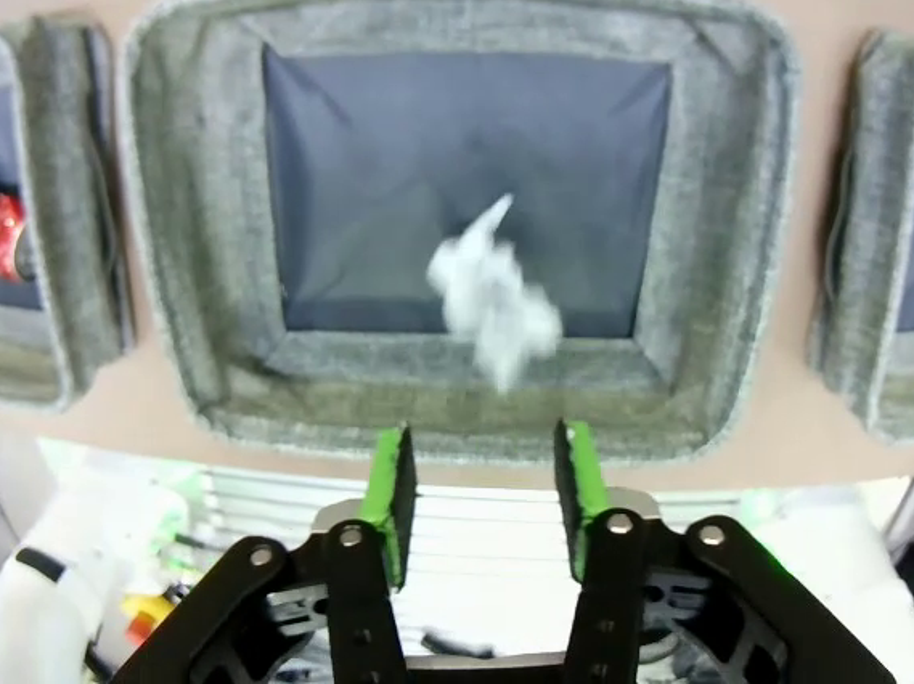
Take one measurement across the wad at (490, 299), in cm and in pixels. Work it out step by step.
True size ≈ 5.3 cm
Endpoints: (444, 319), (532, 283)
Apparent size = sqrt((532 - 444)^2 + (319 - 283)^2) = 95 px
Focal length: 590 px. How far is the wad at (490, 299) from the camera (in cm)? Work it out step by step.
Distance from the camera = focal length * true size / apparent size = 590 * 5.3 / 95 = 32.9 cm
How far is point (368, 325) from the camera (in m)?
0.337
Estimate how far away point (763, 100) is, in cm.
22.1
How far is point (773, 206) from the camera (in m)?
0.228
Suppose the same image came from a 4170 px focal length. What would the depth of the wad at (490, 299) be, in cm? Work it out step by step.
Distance from the camera = focal length * true size / apparent size = 4170 * 5.3 / 95 = 232.6 cm
